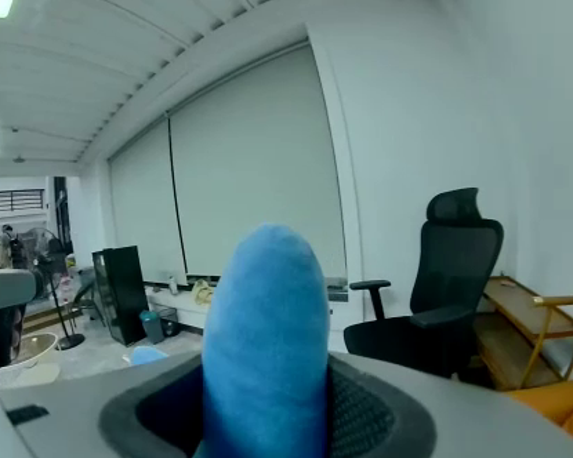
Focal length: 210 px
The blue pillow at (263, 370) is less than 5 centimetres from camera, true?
no

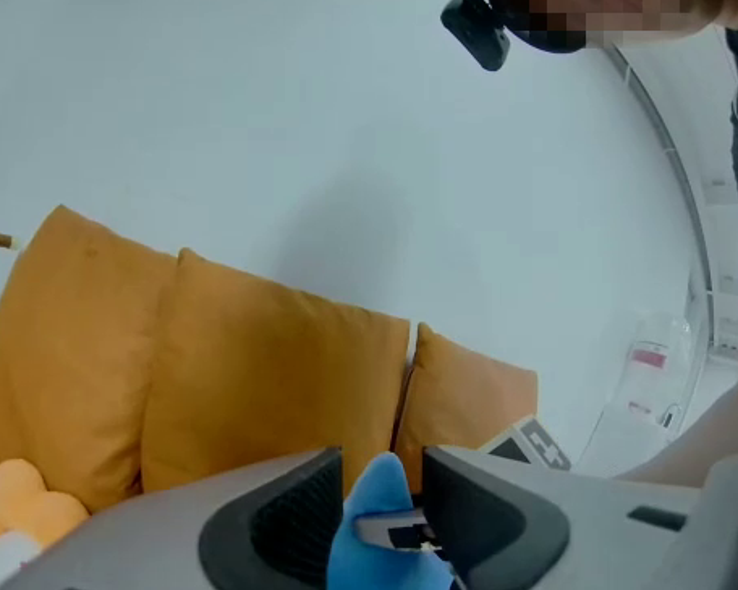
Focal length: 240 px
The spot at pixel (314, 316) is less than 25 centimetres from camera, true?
no

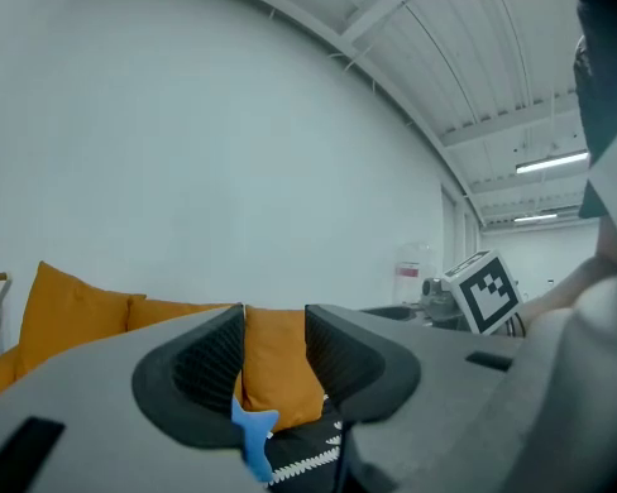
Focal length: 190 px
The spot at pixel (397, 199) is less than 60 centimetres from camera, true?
no

